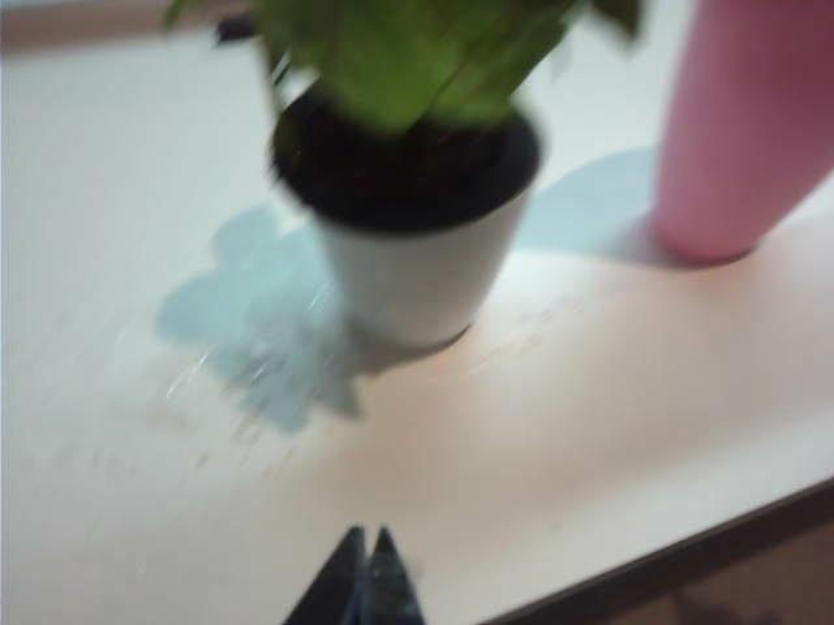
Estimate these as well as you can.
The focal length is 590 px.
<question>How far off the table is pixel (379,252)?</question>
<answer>~11.4 centimetres</answer>
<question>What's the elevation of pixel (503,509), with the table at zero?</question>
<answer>~0.0 centimetres</answer>
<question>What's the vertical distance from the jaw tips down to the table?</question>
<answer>~21.9 centimetres</answer>
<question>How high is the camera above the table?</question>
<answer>~31.7 centimetres</answer>
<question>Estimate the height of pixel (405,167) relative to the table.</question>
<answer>~13.2 centimetres</answer>
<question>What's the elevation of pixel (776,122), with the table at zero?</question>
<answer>~13.5 centimetres</answer>
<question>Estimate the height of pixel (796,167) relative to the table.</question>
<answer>~10.3 centimetres</answer>
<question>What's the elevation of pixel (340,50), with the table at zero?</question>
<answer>~22.0 centimetres</answer>
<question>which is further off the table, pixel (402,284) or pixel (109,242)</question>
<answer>pixel (402,284)</answer>
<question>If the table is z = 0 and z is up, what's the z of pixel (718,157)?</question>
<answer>~10.0 centimetres</answer>
